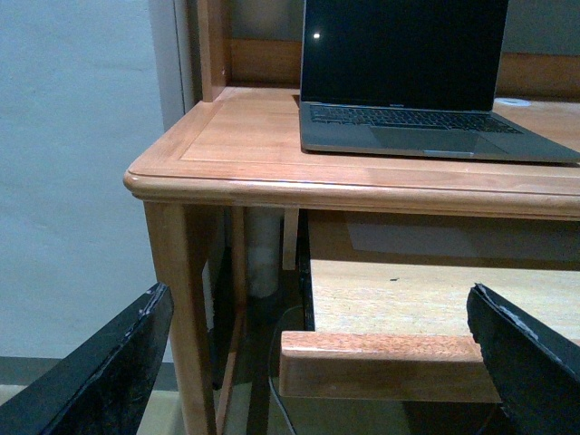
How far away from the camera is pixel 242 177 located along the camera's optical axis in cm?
32.7

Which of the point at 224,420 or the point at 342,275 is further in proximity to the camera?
the point at 224,420

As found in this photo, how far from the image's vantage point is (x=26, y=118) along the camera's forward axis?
56.6 cm

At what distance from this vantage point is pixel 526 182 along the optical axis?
0.343 m

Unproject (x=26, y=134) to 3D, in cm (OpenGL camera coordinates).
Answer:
(-42.4, 14.2, -57.8)

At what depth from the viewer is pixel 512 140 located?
17.41 inches

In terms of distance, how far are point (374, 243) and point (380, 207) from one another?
70mm

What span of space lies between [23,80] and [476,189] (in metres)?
0.635

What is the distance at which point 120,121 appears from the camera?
0.572 metres

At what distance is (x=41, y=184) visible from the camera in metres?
0.620

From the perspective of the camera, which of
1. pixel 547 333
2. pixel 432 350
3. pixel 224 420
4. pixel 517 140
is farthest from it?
pixel 224 420

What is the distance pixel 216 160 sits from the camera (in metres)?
0.361

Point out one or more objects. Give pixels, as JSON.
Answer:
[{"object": "desk leg", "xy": [177, 299]}]

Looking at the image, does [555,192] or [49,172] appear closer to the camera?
[555,192]

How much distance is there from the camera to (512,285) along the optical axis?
334mm

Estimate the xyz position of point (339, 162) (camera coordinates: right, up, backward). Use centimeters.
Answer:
(5.1, 6.1, -36.8)

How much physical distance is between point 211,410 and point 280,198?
0.380 meters

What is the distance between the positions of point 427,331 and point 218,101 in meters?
0.479
